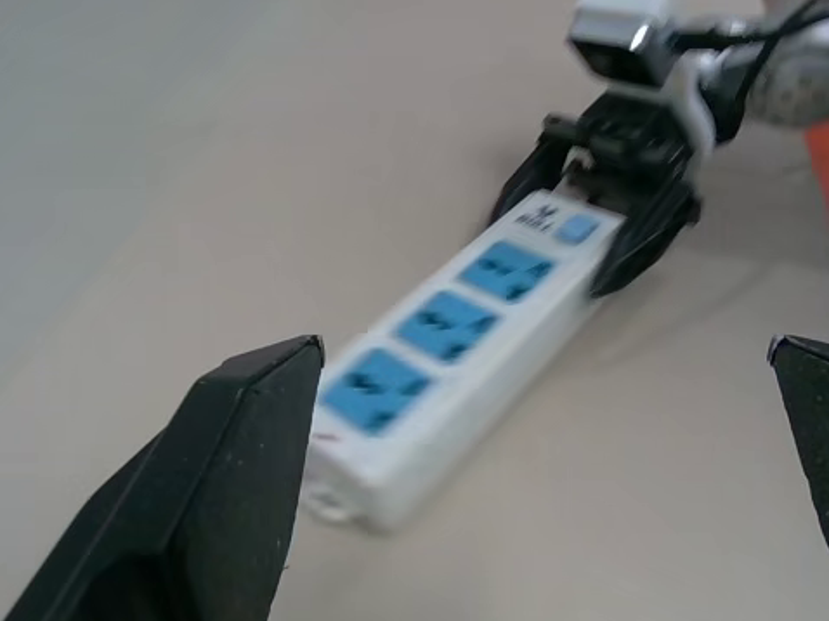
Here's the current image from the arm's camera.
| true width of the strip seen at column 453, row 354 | 6 cm |
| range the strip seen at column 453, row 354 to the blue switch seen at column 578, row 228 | 9 cm |
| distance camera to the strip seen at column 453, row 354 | 27 cm |
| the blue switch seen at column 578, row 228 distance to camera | 32 cm |
